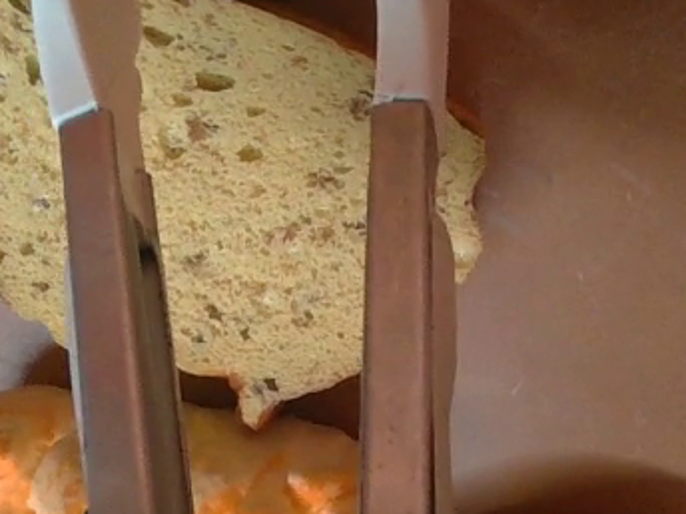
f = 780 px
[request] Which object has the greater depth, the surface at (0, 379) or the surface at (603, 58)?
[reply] surface at (0, 379)
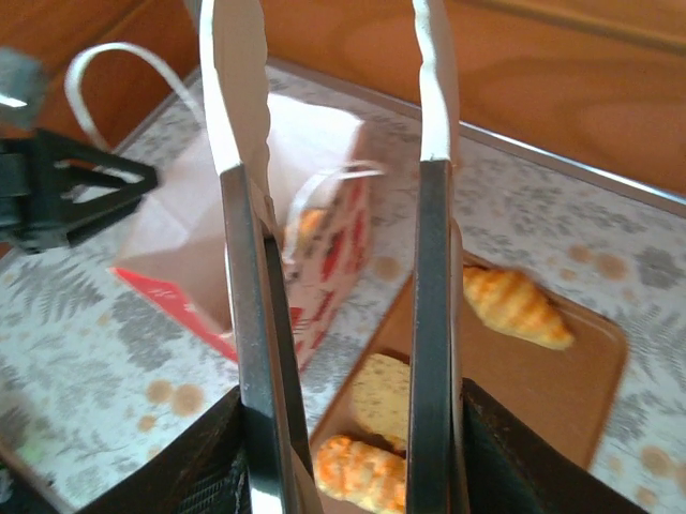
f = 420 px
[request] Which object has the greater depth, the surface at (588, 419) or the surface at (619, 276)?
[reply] surface at (619, 276)
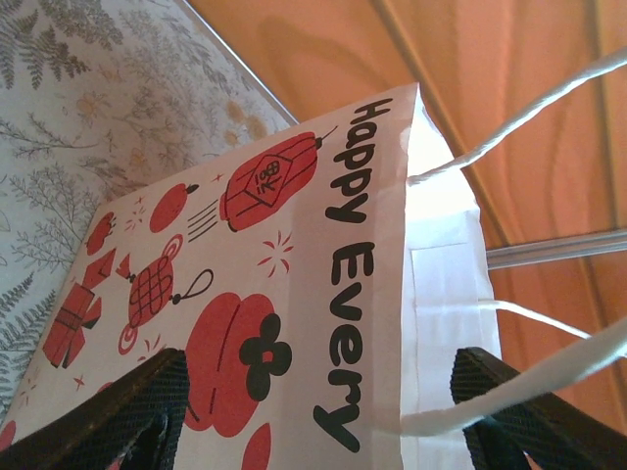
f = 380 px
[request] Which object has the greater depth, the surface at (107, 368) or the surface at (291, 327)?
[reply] surface at (107, 368)
